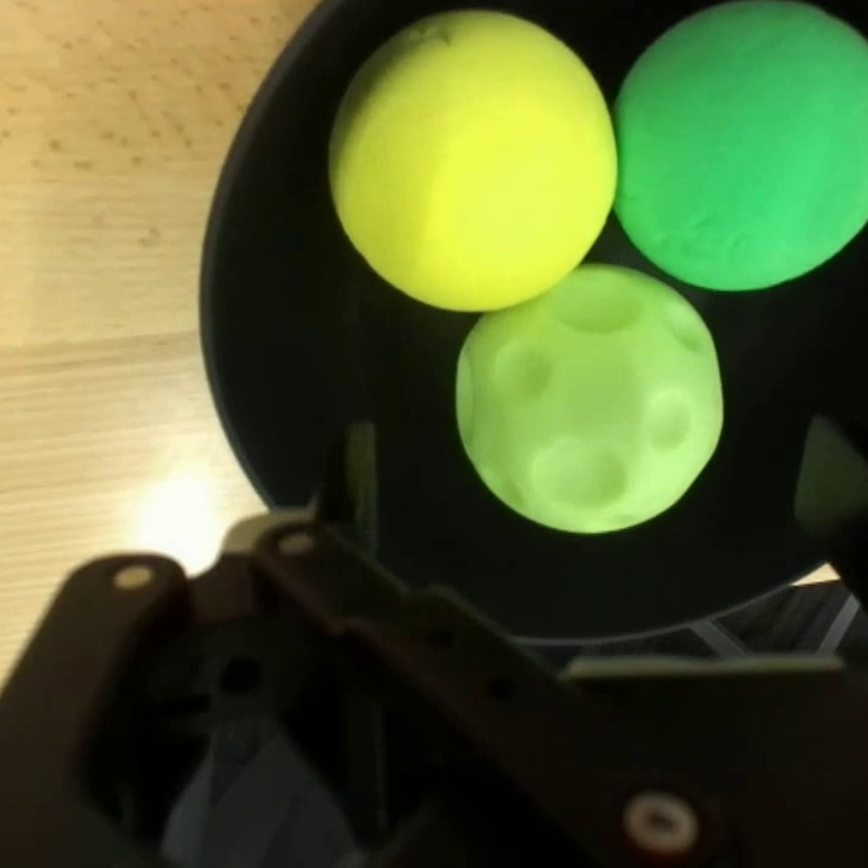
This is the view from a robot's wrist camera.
(1) If the image is given a quarter turn clockwise, would the emerald ball located at [757, 146] end up below or above the yellow ball located at [475, 163]?
(A) below
(B) above
Solution: A
(2) Someone behind the camera has a finger on the dimpled ball located at [590, 405]. Should I tell them to slide it right or left to reach the emerald ball located at [757, 146]?
(A) right
(B) left
Solution: A
(3) Sweeping a ruler's edge bottom-to-top across the picture, which object does it meet first, the dimpled ball located at [590, 405] or the emerald ball located at [757, 146]?
(A) the emerald ball
(B) the dimpled ball
Solution: B
(4) Which of the dimpled ball located at [590, 405] or the emerald ball located at [757, 146] has the larger y coordinate if y increases downward in the image?
(A) the emerald ball
(B) the dimpled ball
Solution: B
